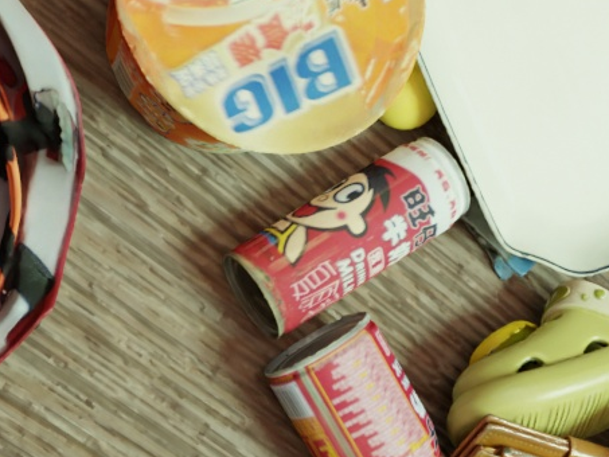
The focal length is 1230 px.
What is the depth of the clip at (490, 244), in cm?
72.4
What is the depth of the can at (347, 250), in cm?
67.1
